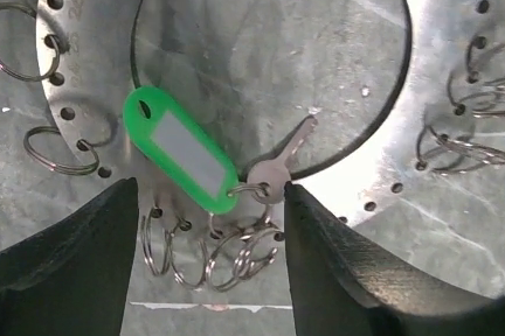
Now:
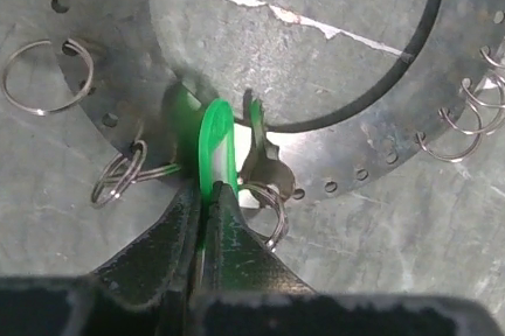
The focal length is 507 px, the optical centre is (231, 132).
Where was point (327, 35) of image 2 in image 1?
[253, 311]
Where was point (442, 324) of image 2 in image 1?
on the gripper
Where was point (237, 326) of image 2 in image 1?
on the gripper
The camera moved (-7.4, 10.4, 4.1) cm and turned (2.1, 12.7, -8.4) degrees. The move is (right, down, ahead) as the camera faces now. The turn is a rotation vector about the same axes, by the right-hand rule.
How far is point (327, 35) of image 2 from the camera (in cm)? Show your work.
In image 1: (253, 311)
Lens distortion: small
Without the rotation = (253, 311) rotated by (-2.1, -12.7, 8.4) degrees = (111, 329)
Disparity in y = 329 - 35 = 294 px
Pixels from centre = 329 - 132 = 197 px
Depth = (focal length * move down - pixels from centre * move ahead) / disparity = (507 * 10.4 - 197 * 4.1) / 294 = (5272.8 - 807.7) / 294 = 4465.1 / 294 = 15.2 cm
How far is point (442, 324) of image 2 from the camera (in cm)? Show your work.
In image 1: it moves with the camera, so can't triangulate
Estimated depth ≈ 3.2 cm
